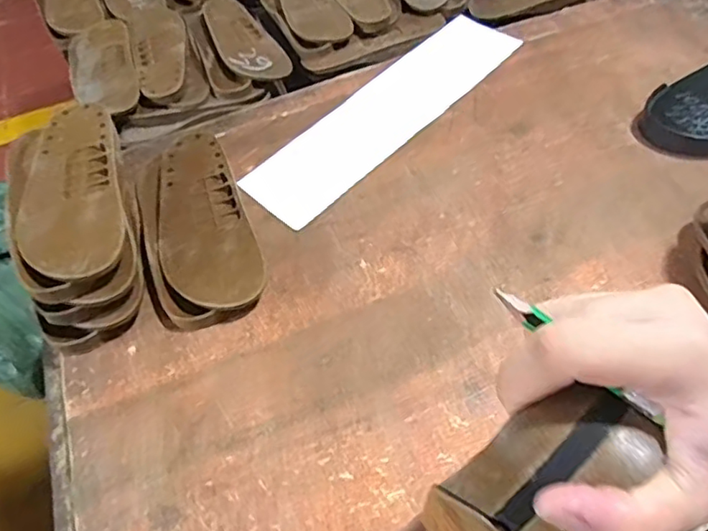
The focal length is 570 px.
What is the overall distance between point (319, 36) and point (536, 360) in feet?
2.930

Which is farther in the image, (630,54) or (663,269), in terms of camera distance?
(630,54)

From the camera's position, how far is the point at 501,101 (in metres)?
0.686

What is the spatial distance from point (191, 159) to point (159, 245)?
0.119m

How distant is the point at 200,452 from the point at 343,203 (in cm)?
29.1

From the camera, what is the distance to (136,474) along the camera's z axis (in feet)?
1.528

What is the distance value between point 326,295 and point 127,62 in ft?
2.124

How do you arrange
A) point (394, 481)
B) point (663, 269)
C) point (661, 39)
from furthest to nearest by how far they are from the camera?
point (661, 39), point (663, 269), point (394, 481)

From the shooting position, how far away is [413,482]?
44.6 centimetres

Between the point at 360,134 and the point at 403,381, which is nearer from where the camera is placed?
the point at 403,381

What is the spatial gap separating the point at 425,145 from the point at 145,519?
467mm

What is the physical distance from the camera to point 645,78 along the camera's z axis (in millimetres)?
698

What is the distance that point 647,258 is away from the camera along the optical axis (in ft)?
1.815

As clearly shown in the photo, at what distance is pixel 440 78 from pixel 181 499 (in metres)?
0.540

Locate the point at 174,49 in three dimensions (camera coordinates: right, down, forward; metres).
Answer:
(-0.301, -0.360, 0.983)

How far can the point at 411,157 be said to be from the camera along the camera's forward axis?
649mm

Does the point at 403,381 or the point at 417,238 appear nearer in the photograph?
the point at 403,381

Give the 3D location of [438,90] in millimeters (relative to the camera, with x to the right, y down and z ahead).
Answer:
(102, -209, 693)

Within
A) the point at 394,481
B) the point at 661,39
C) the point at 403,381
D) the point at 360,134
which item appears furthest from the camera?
the point at 661,39

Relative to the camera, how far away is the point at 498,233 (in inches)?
22.70

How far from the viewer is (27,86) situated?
1.694 metres

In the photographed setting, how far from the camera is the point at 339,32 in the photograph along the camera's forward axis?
3.211 ft

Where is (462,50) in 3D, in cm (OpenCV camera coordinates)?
(13.6, -26.8, 72.6)
